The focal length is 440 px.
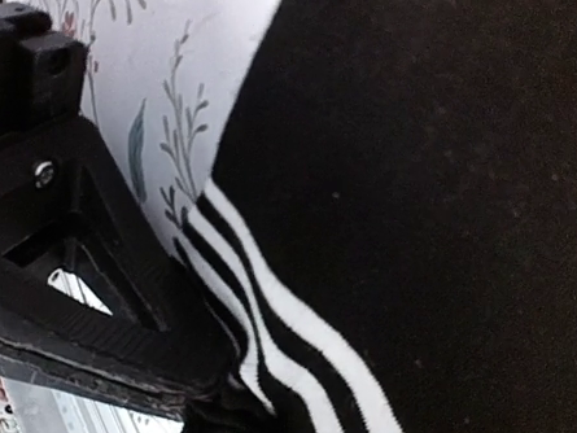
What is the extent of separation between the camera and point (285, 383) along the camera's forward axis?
0.08 meters

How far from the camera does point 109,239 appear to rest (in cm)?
10.1

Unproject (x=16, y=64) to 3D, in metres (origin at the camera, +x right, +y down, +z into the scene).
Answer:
(-0.066, -0.039, 0.090)

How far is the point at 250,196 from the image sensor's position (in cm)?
8.5

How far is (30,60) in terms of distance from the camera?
8.9 centimetres

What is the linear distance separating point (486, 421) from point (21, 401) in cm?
48.7

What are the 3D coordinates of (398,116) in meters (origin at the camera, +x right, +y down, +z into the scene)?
(0.016, -0.014, 0.062)

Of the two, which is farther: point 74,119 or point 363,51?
point 74,119

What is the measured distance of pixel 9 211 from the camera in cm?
8.5

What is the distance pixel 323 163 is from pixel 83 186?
0.215 feet

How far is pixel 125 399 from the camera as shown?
3.35 inches

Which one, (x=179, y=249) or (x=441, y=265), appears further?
(x=179, y=249)

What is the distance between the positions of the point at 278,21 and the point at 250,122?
20mm

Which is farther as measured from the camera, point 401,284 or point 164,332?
point 164,332

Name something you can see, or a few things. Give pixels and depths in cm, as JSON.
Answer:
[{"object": "socks", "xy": [451, 192], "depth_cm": 5.8}]

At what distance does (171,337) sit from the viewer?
3.39 inches

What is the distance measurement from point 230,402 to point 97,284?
5.4 cm

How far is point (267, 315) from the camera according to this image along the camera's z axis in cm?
8.3
